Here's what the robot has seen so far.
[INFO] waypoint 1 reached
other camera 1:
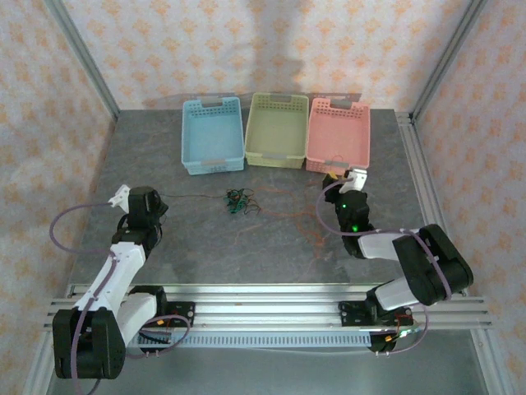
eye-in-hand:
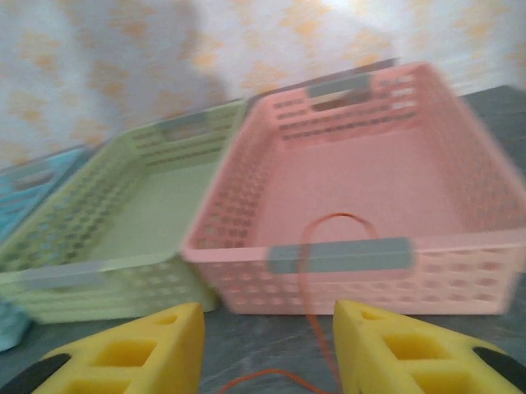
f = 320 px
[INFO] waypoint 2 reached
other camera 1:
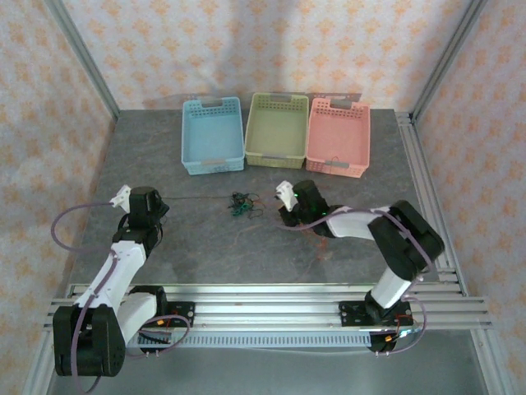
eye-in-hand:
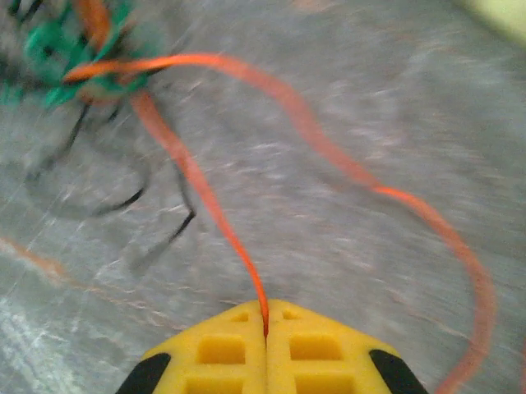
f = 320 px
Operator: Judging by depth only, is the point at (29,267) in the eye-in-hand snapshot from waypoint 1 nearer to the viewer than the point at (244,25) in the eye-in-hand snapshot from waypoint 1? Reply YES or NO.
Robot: YES
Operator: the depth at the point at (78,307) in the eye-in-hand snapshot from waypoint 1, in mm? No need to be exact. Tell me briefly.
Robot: About 284 millimeters.
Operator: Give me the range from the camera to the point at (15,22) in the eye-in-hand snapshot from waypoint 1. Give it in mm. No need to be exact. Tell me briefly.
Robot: 416 millimeters.
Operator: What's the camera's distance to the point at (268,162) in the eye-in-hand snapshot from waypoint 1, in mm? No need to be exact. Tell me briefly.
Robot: 414 millimeters, roughly.
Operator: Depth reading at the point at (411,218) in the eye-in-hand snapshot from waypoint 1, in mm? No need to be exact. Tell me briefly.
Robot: About 289 millimeters.
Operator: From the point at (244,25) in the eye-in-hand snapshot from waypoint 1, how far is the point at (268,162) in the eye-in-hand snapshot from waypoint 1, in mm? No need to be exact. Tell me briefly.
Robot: ~180 millimeters
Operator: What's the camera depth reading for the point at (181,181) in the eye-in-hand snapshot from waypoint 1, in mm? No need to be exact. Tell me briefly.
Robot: About 470 millimeters.
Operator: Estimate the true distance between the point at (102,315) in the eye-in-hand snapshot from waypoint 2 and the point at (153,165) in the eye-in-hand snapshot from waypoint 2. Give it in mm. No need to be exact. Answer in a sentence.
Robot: I get 59 millimeters.
